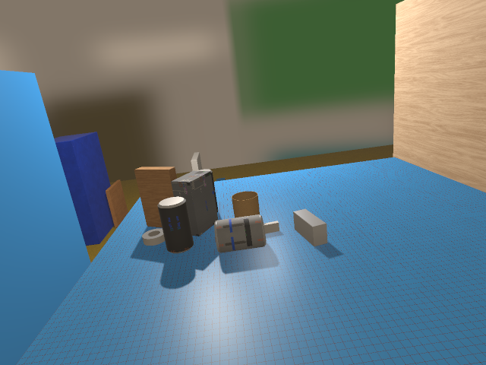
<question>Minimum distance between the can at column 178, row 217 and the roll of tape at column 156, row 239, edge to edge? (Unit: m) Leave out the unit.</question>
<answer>0.034</answer>
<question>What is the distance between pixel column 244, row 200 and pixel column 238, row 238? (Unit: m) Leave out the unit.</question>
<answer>0.148</answer>
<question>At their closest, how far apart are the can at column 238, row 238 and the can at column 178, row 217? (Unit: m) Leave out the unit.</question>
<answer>0.062</answer>
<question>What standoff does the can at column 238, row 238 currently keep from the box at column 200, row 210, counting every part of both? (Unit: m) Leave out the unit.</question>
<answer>0.077</answer>
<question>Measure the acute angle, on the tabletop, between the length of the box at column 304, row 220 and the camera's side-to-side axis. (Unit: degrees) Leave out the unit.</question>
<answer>74</answer>
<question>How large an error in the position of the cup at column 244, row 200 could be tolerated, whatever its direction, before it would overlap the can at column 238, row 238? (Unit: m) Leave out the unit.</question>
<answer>0.068</answer>
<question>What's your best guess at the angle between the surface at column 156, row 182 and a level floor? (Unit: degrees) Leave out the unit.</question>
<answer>90</answer>
